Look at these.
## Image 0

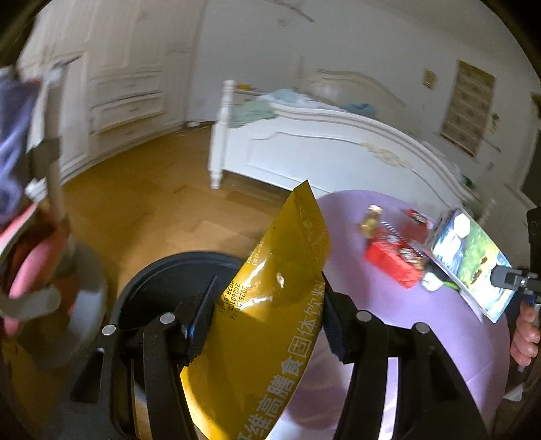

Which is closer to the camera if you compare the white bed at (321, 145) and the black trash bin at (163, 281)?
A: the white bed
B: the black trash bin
B
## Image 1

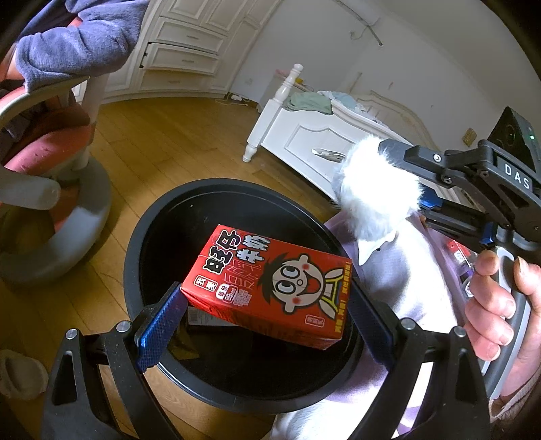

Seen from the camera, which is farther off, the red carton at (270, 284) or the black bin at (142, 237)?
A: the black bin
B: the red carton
A
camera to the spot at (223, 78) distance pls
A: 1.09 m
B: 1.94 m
B
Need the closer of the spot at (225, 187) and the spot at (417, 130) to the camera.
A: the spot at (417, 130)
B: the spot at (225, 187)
B
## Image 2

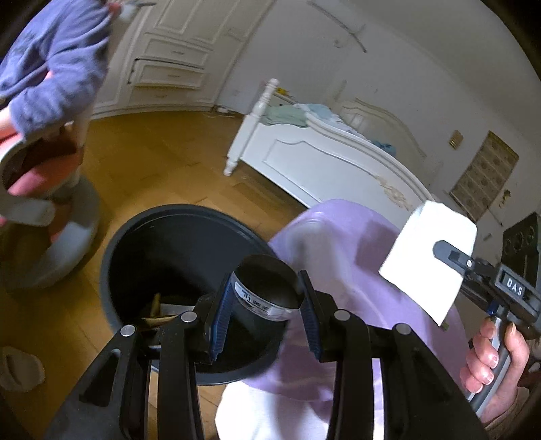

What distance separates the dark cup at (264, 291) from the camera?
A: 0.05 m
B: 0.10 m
B
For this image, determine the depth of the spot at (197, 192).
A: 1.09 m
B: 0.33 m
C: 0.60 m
A
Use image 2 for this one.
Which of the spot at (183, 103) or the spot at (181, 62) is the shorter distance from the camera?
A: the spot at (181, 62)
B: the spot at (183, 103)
A
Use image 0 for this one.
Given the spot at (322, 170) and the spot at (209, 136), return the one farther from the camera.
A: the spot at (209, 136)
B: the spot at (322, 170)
A
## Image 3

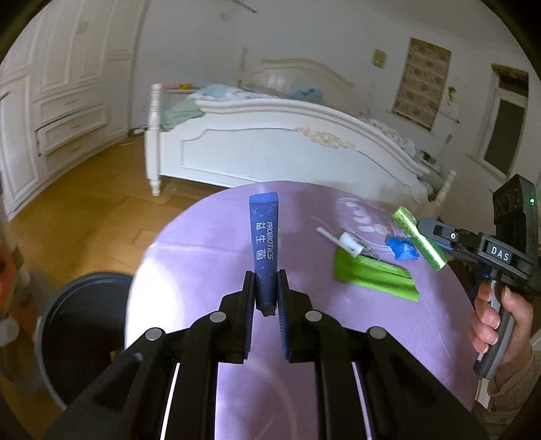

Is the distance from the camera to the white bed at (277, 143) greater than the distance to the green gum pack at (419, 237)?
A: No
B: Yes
B
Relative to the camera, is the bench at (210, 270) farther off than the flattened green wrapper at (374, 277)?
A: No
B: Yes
A
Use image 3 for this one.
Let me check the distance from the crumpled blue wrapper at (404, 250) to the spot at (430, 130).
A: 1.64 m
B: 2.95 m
B
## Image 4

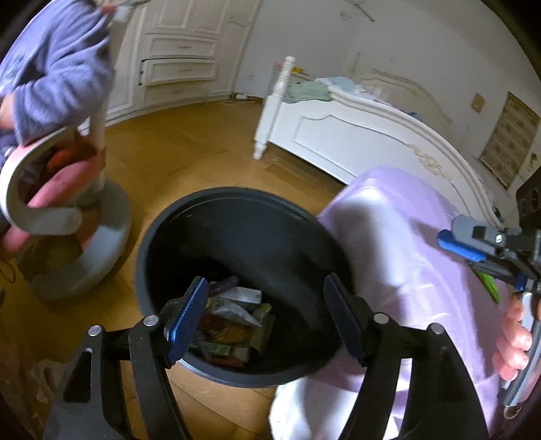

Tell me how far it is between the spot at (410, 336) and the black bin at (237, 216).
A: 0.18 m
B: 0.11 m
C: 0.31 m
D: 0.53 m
C
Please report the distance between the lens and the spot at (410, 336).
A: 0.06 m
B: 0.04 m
A
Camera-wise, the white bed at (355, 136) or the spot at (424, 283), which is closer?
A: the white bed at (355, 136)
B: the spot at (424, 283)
B
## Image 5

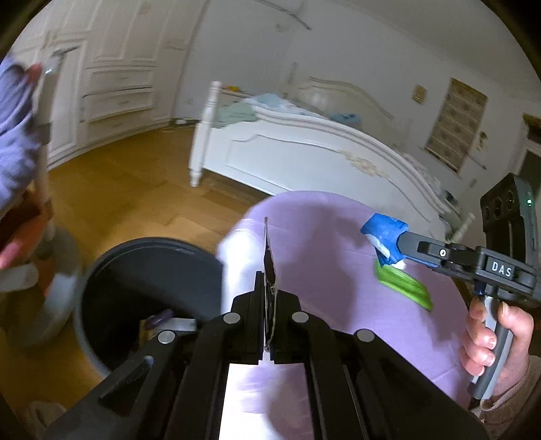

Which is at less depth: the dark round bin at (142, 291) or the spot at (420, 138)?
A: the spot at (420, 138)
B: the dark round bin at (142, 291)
B
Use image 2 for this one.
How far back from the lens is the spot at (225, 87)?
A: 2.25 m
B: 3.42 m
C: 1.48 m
A
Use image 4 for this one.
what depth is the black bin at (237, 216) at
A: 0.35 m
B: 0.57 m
A
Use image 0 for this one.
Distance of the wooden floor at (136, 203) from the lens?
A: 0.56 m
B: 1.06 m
B
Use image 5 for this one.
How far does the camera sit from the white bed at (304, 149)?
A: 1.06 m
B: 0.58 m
A
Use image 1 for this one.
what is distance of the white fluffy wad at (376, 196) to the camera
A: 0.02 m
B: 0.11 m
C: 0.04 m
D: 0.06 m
B
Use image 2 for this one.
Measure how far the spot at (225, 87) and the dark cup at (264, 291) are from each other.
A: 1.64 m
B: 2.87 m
B
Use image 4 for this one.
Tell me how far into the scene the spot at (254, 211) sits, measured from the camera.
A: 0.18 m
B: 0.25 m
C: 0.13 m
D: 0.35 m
D
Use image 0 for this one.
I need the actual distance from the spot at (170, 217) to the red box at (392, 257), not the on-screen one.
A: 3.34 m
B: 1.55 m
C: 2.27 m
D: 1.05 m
D
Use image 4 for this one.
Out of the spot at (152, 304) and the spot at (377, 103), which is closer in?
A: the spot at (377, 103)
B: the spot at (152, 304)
B
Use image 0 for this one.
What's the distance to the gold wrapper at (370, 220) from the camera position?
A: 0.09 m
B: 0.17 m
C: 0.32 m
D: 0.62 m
C
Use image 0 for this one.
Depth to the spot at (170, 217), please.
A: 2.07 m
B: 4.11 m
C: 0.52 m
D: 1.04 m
D
